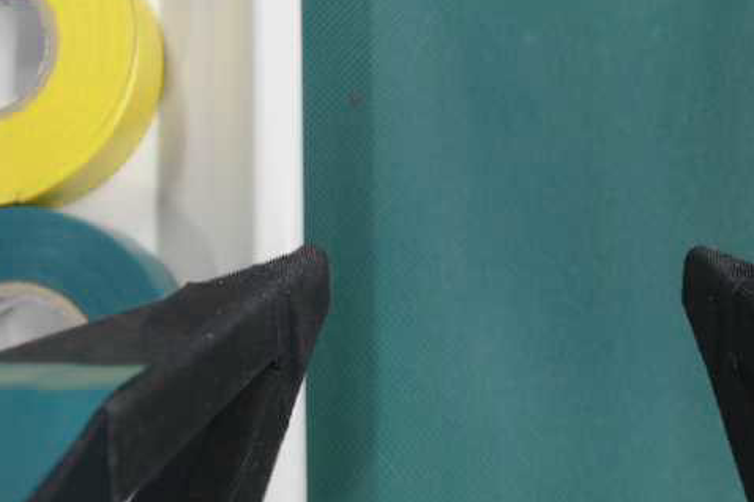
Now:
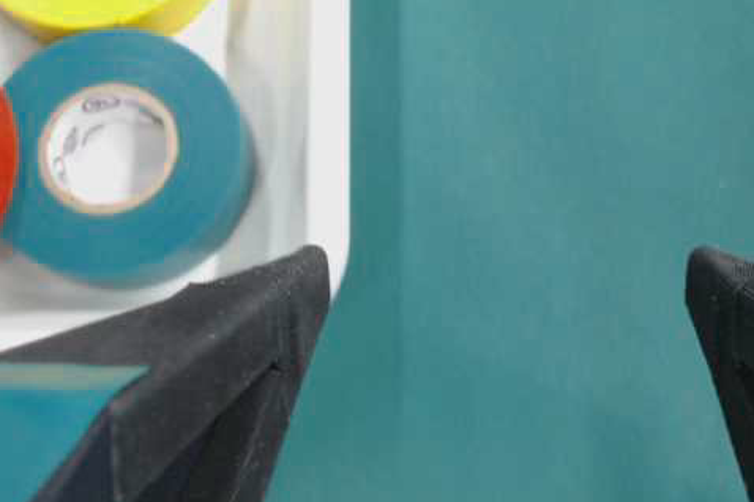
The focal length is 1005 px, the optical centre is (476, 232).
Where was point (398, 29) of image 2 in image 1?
[365, 179]
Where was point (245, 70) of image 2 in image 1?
[181, 231]
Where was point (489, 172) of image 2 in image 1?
[475, 363]
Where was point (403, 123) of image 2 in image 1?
[372, 301]
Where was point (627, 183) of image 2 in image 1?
[638, 376]
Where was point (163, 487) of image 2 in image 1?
on the gripper
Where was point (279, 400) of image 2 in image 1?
on the gripper
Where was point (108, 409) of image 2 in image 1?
on the gripper
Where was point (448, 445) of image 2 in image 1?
out of view
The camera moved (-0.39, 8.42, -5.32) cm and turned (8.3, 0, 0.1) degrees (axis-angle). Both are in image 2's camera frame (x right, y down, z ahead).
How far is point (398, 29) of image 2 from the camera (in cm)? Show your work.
In image 1: (365, 179)
Lens distortion: small
With the camera's turn undone = (365, 179) rotated by (-8.3, 0, -0.1) degrees = (365, 325)
Parallax in y = 325 − 29 = 296 px
Pixels from centre = 325 − 232 = 93 px
Depth = (focal length × move down − pixels from centre × move ahead) / parallax = (1005 × 8.42 − 93 × (-5.32)) / 296 = (8462.1 − (-494.76)) / 296 = 8956.86 / 296 = 30.3 cm
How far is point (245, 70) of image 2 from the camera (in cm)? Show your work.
In image 1: (181, 231)
Lens distortion: small
With the camera's turn undone = (181, 231) rotated by (-8.3, 0, -0.1) degrees = (178, 378)
Parallax in y = 378 − 70 = 308 px
Pixels from centre = 378 − 232 = 146 px
Depth = (focal length × move down − pixels from centre × move ahead) / parallax = (1005 × 8.42 − 146 × (-5.32)) / 308 = (8462.1 − (-776.72)) / 308 = 9238.82 / 308 = 30.0 cm
